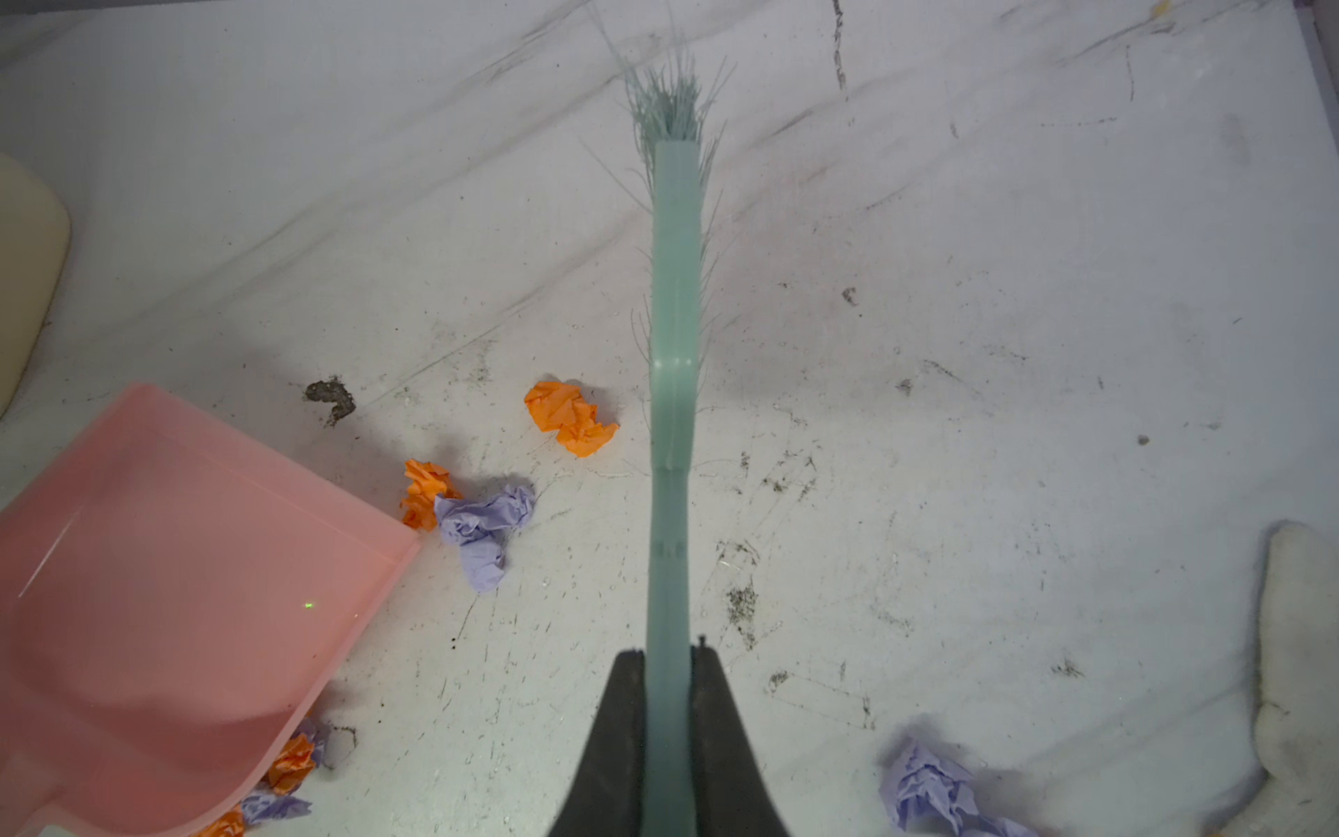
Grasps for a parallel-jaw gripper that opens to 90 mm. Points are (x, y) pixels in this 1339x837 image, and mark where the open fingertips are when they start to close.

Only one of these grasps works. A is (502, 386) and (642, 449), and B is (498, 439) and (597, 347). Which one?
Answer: A

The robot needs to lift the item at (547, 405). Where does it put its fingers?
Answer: [[534, 451], [601, 385]]

